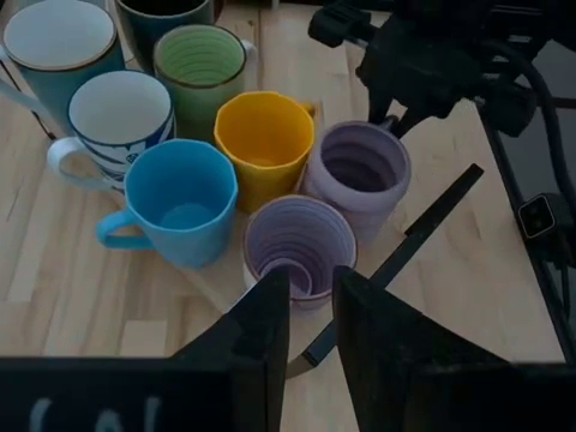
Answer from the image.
After a left-right flip of the image, is the blue mug at (180, 186) to the left or right of the lavender mug at (359, 166)?

right

If a level laser beam moves downward across the image from its top, which of the lavender mug at (359, 166) or the green mug at (204, 59) does it cross first?

the green mug

Does nudging the lavender mug at (359, 166) toward the left edge of the picture mean closing in on the orange mug at (263, 125) sideways?

yes

Would the blue mug at (180, 186) sit on the left once the photo is rotated through 180 degrees?

no

If you cut the picture in two and binned the half with the blue-patterned white mug at (119, 107), which half, left or right, did you bin?

left

